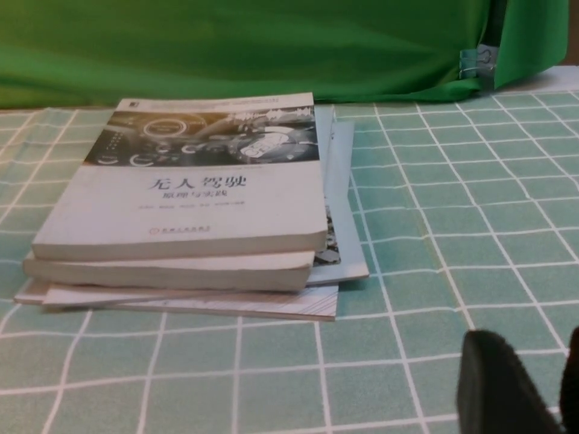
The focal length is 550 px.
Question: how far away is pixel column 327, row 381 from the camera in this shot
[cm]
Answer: 27.4cm

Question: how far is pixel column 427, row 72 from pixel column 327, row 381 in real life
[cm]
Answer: 38.4cm

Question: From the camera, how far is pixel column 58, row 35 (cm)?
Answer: 60.8cm

